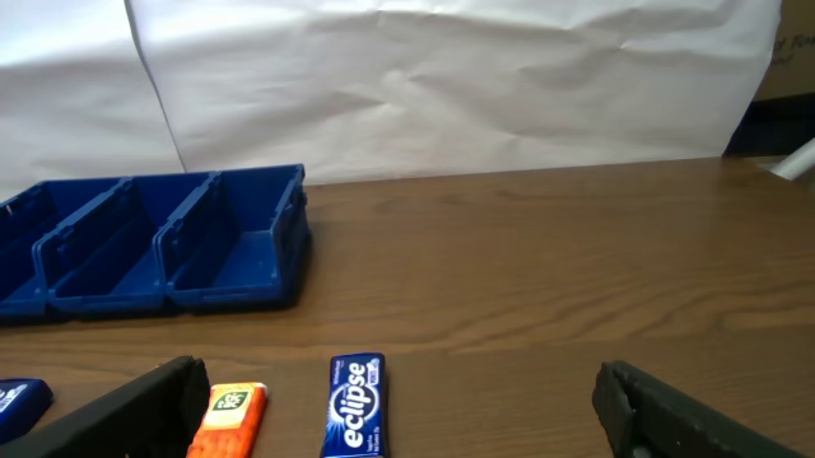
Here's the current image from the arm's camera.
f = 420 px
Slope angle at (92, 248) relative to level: 88 deg
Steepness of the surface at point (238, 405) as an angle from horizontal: 0 deg
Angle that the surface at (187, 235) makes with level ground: 88 deg
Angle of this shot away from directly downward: 60 deg
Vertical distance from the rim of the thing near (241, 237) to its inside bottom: 0.080 m
